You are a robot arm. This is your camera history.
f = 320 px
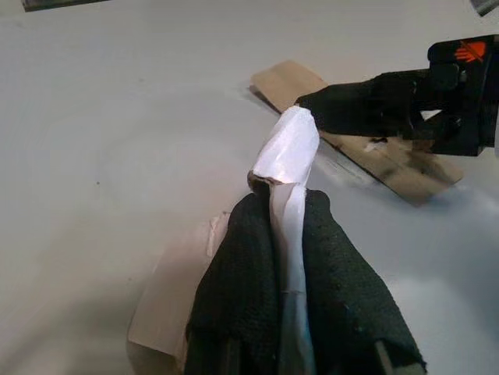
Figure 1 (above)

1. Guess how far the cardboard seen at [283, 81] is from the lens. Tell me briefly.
Somewhere near 28.2 cm.
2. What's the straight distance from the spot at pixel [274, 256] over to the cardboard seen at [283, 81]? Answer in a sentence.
That's roughly 24.2 cm.
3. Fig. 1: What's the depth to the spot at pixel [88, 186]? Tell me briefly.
Looks like 18.4 cm.
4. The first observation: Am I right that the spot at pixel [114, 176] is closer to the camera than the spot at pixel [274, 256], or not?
no
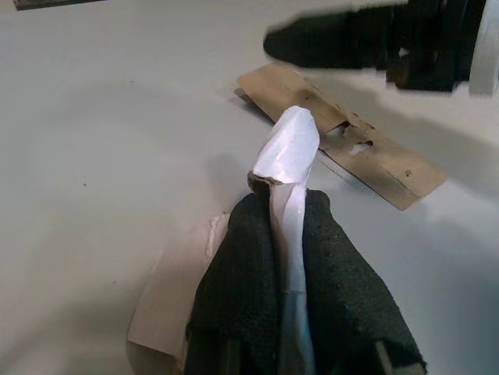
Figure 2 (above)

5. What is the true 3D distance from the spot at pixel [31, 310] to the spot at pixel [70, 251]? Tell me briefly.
2.8 cm or so.
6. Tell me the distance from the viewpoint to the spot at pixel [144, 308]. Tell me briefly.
Looks like 13.1 cm.
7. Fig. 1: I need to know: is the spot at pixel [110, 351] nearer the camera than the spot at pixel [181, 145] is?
yes
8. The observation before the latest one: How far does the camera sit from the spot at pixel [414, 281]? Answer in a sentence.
I'd estimate 15.1 cm.
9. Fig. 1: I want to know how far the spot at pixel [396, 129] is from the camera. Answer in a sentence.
That's 17.2 cm.
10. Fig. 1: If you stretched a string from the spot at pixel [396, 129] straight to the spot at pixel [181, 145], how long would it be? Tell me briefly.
Just about 13.3 cm.
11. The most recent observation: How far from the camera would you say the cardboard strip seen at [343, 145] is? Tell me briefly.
Approximately 22.5 cm.
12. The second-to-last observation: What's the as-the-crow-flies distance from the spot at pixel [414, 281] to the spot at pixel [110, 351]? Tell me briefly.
~13.7 cm
